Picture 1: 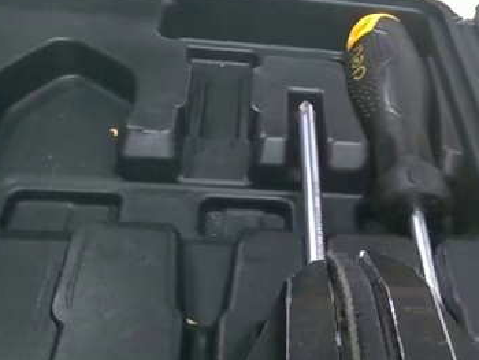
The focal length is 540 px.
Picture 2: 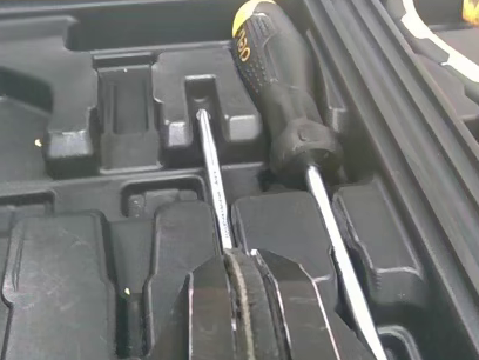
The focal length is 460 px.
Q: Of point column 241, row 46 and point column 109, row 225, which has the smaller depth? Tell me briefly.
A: Point column 109, row 225, I think.
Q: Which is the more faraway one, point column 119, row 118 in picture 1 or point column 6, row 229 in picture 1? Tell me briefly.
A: I think point column 119, row 118 in picture 1.
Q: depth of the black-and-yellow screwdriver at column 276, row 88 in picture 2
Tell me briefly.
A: It's roughly 14.8 cm from the lens.
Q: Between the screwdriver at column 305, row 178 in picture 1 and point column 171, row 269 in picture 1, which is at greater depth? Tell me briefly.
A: The screwdriver at column 305, row 178 in picture 1 sits farther back.
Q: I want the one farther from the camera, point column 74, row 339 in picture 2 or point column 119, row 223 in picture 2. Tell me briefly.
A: Point column 119, row 223 in picture 2 is farther.
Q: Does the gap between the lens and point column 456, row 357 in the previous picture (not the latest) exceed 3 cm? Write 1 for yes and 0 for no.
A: 1
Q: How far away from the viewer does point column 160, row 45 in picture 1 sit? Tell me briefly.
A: Roughly 17.2 cm from the viewpoint.
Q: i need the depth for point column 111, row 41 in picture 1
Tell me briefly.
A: It's roughly 17.3 cm from the lens.
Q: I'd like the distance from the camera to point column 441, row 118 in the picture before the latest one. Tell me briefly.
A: It's about 15.1 cm away.
